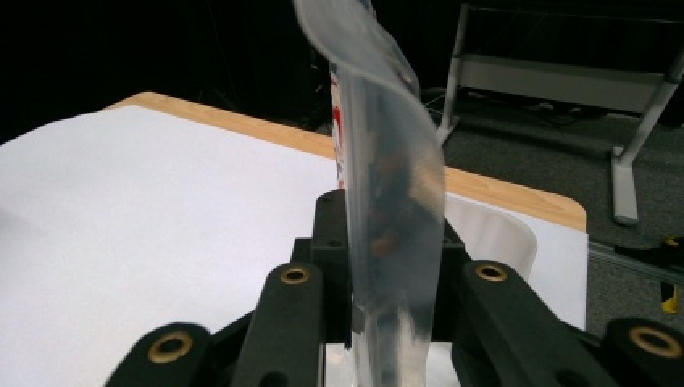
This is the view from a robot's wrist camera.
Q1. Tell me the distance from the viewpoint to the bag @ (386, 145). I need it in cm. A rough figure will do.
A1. 6

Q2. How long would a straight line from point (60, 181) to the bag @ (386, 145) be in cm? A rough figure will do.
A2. 54

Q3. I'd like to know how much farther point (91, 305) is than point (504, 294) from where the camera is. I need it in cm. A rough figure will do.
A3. 24

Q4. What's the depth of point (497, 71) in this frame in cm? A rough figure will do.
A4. 148

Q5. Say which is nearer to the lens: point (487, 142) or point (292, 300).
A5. point (292, 300)

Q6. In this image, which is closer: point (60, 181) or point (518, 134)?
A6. point (60, 181)

